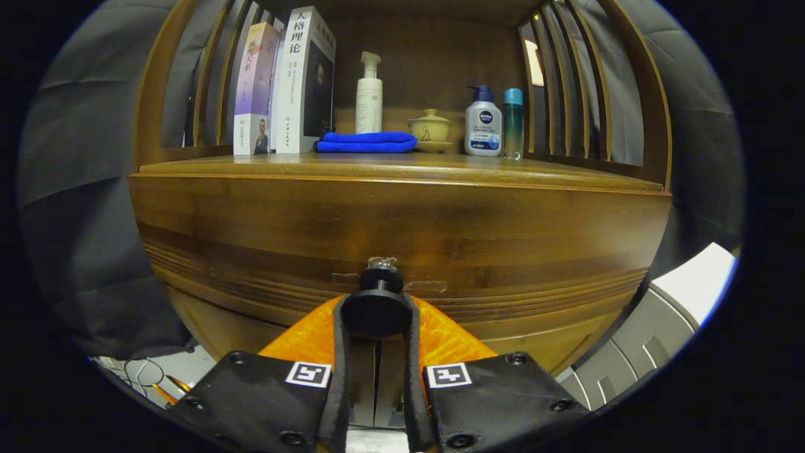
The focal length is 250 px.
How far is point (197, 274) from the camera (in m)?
0.17
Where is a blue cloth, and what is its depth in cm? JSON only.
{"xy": [375, 142], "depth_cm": 32.9}
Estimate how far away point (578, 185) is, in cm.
12.7
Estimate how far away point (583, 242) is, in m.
0.13
